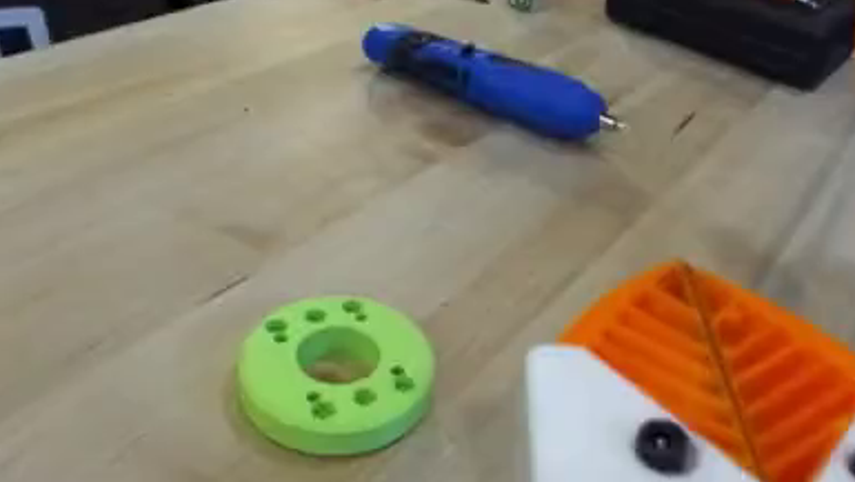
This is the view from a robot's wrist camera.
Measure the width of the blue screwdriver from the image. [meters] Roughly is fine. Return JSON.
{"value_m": 0.05}
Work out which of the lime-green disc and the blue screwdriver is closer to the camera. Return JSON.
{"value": "lime-green disc"}
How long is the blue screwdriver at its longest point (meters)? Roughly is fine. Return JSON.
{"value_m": 0.22}
